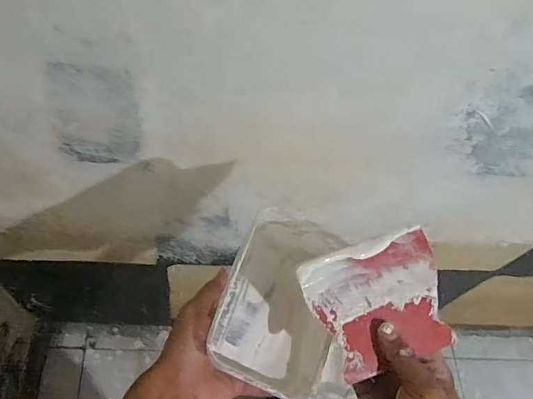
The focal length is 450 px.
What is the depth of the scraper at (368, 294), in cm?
39.0
